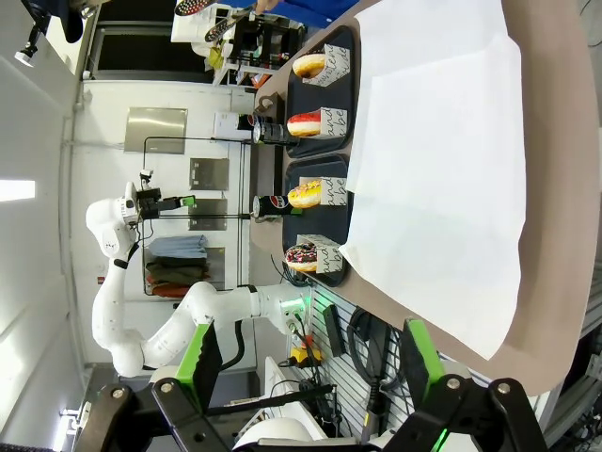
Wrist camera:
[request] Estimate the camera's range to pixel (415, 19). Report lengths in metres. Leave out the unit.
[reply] 0.396
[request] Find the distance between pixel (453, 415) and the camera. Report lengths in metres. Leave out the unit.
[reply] 0.079
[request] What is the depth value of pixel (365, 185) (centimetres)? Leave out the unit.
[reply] 51.5
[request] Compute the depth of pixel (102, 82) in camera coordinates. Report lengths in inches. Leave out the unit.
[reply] 150.2
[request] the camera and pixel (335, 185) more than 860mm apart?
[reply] No.
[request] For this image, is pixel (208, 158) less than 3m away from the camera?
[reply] No.
